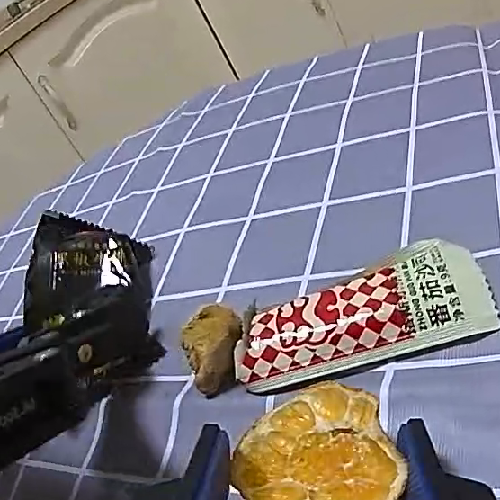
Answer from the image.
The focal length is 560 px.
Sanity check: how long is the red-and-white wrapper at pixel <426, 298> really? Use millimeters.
Looks like 76mm.
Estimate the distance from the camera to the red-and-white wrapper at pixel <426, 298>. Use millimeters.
About 154mm from the camera.
